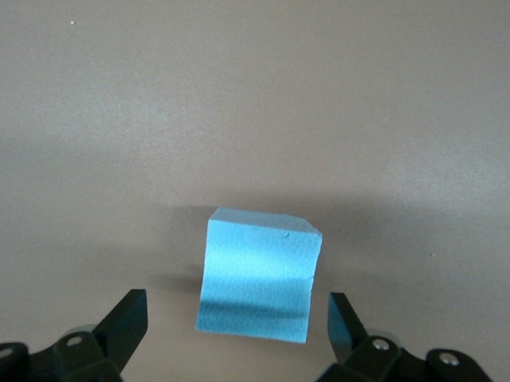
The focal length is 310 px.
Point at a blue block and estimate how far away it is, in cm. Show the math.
Position in the image: (260, 255)
Edge pixels: (205, 268), (312, 281)
Apparent span = sqrt((312 - 205)^2 + (281 - 268)^2) = 108 px
True span: about 5.6 cm
Depth = focal length * true span / apparent span = 310 * 5.6 / 108 = 16.1 cm
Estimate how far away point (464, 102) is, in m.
0.212
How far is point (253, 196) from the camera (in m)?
0.212
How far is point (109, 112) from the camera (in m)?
0.205
